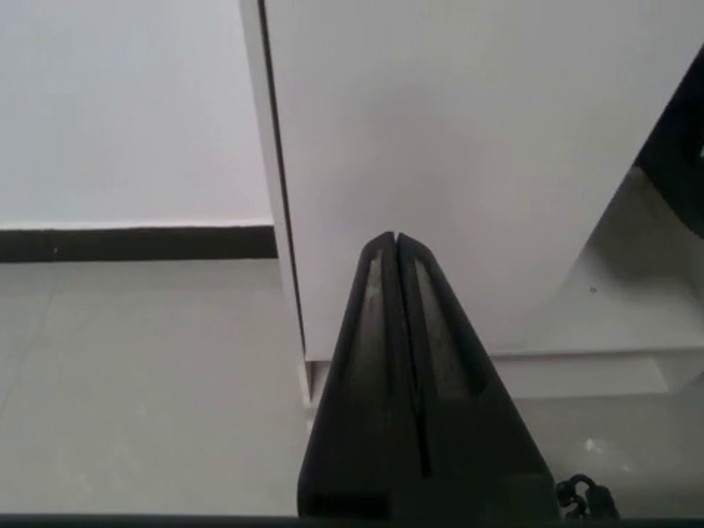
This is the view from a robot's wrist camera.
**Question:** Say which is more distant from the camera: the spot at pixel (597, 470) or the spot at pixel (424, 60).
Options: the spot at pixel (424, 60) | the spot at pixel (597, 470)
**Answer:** the spot at pixel (597, 470)

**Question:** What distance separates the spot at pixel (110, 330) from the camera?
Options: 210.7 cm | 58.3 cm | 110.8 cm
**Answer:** 58.3 cm

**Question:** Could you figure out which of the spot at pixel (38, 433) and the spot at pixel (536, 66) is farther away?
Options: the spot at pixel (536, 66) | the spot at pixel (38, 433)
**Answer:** the spot at pixel (38, 433)

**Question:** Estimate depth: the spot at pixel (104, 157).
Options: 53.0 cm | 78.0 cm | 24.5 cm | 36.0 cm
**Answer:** 53.0 cm

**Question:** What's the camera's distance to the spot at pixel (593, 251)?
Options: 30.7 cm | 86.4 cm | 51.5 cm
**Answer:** 51.5 cm

